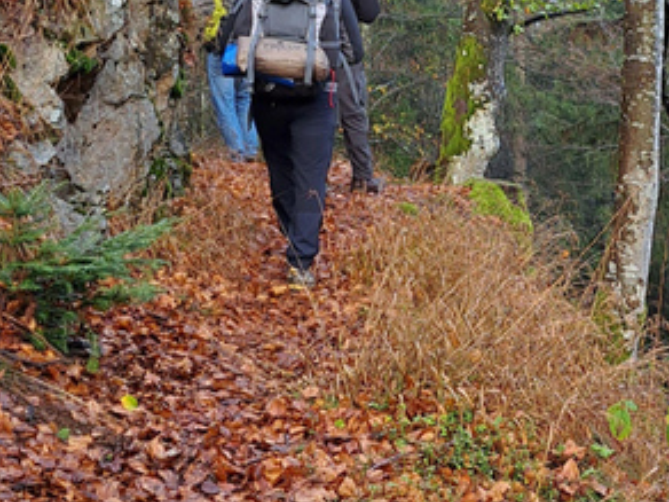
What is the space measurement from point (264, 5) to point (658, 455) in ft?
11.4

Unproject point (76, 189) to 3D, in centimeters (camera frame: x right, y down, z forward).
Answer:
(-152, -39, 652)

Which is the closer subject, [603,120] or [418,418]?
[418,418]

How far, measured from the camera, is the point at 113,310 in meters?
5.71

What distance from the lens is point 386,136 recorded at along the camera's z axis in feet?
60.6

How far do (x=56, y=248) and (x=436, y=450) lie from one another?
2.09 metres

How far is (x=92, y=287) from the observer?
17.9ft

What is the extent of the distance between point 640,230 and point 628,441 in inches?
77.8

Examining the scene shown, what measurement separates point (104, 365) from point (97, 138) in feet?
6.61

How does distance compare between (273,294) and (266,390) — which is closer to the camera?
(266,390)

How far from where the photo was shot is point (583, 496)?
4.48m

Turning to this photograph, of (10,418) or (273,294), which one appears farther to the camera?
(273,294)

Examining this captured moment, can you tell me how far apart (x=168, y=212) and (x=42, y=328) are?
211 cm

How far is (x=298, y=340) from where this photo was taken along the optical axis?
5880 millimetres

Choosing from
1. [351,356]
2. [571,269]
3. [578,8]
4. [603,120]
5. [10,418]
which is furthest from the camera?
[603,120]

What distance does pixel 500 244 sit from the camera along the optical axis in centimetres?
660

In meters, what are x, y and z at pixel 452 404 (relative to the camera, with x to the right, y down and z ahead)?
(0.55, 0.70, 4.86)

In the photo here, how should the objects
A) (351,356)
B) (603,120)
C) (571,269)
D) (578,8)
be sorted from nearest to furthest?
(351,356) → (571,269) → (578,8) → (603,120)

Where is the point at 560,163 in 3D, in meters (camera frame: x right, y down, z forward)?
(4.56, -1.74, 20.56)

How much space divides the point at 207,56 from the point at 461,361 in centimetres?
719

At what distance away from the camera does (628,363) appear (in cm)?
544

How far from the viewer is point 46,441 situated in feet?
14.6

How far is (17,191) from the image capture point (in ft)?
17.9
